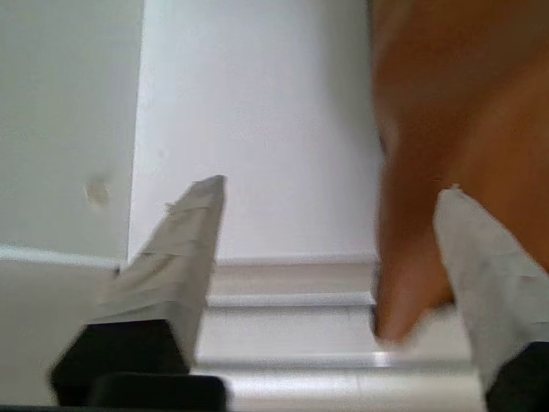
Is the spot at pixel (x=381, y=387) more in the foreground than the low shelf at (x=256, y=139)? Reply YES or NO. YES
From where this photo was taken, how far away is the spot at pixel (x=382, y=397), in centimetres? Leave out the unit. 24.9
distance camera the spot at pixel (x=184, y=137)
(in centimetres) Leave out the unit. 29.9
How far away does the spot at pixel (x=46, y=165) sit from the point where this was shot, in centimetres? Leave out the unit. 22.7
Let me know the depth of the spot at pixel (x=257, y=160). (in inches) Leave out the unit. 11.3
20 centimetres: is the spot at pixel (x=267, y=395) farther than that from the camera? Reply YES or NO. YES
